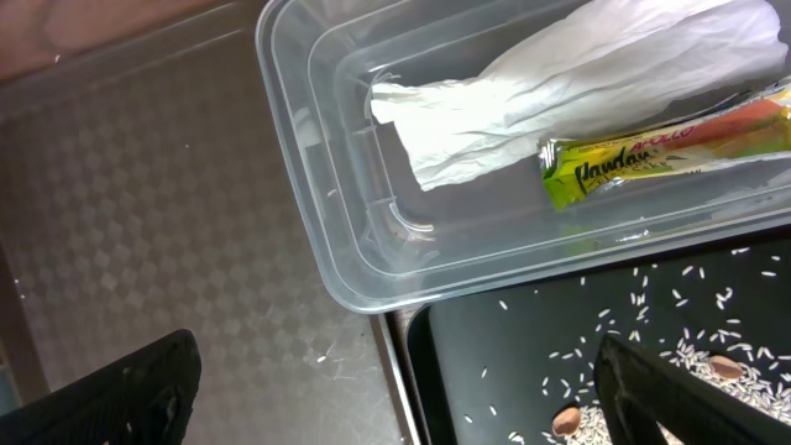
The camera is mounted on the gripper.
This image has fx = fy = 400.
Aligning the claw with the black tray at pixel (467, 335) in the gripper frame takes 4.9 cm to the right and 10.6 cm down.
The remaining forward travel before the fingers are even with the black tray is 13.5 cm.
